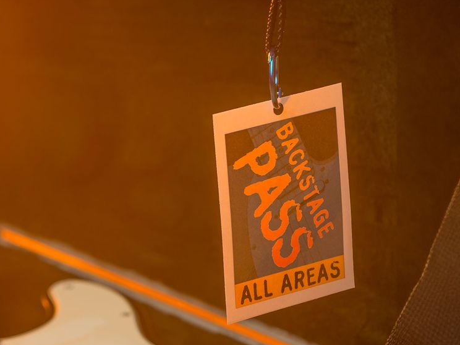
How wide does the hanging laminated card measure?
The width across the hanging laminated card works out to 0.062 m.
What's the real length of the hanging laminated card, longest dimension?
A ruler laid along the hanging laminated card would read about 0.102 m.
